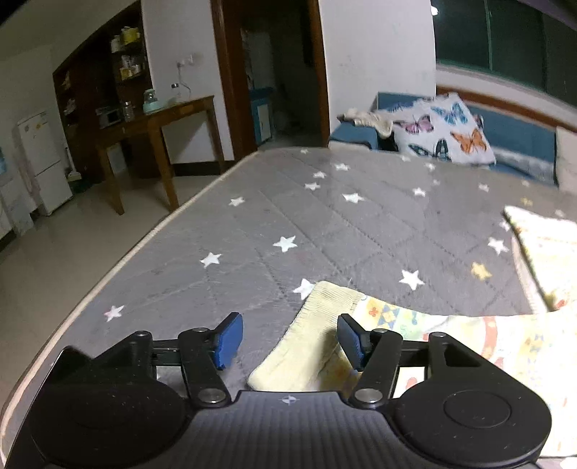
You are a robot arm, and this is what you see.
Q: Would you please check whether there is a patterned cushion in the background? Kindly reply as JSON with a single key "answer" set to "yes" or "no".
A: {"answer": "yes"}
Q: what's the real distance the spot at pixel <492, 196> to the wooden table @ <159, 123>
(Unit: centimeters) A rough figure will do.
A: 188 centimeters
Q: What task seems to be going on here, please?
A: Handling or folding a cream cloth
Q: How far away from the viewer does the wooden table @ <159, 123> sit (centimeters)? A rough figure will do.
A: 153 centimeters
Q: Compare the depth of the spot at pixel <492, 196> and the spot at pixel <136, 312>. Which is farther?
A: the spot at pixel <492, 196>
Q: distance between the spot at pixel <203, 354> and the spot at pixel <422, 302> (centimeters)? A rough figure will do.
A: 18 centimeters
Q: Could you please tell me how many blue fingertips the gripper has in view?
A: There are two blue fingertips in view.
